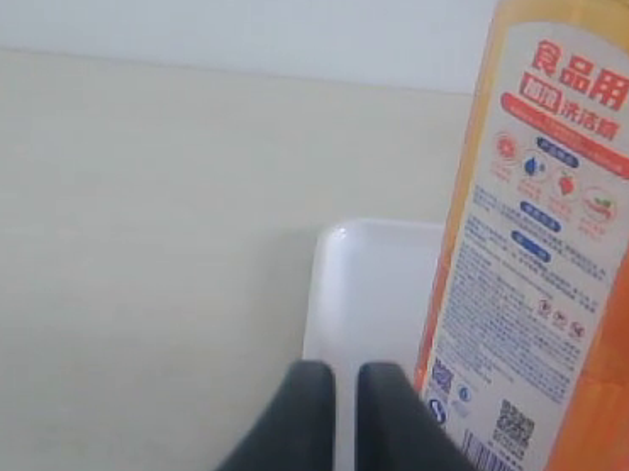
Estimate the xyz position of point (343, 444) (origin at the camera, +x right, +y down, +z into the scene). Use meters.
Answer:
(0.004, 0.028, 0.112)

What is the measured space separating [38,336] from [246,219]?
0.137 m

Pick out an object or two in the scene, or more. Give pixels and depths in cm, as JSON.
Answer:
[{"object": "white tray", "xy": [360, 268], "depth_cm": 44.5}]

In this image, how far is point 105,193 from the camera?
0.485 metres

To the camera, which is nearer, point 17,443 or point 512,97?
point 512,97

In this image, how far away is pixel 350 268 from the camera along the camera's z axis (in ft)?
1.459

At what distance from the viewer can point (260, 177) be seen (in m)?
0.517

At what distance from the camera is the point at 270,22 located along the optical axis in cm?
61.6

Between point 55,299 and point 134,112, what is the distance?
202 mm

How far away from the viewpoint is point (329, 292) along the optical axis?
0.425 meters

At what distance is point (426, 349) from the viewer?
12.65 inches

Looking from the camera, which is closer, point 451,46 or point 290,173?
point 290,173

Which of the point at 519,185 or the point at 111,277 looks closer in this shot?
the point at 519,185

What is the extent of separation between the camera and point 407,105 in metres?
0.620

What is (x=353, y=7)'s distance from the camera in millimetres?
608

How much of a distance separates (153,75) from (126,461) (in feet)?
1.188

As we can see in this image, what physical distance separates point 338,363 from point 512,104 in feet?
0.565

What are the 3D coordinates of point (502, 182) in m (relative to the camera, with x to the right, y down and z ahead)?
(0.061, -0.017, 0.268)
